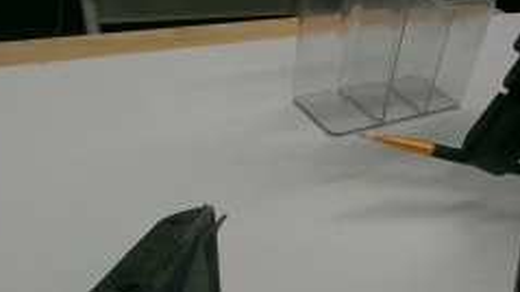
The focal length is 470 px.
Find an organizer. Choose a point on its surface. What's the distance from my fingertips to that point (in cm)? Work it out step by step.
Where the fingertips would meet: at (362, 249), depth ≈ 11.4 cm
Organizer: at (394, 16), depth ≈ 28.7 cm
Ahead = object depth - fingertip depth = 28.7 - 11.4 = 17.3 cm
Right of the fingertips ≈ 3.5 cm
Down from the fingertips ≈ -13.0 cm
Straight-line distance = sqrt(ahead^2 + right^2 + down^2) = sqrt(17.3^2 + 3.5^2 + (-13.0)^2) = 21.9 cm
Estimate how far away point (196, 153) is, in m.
0.295
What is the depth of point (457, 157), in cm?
27.1
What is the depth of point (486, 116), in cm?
26.6
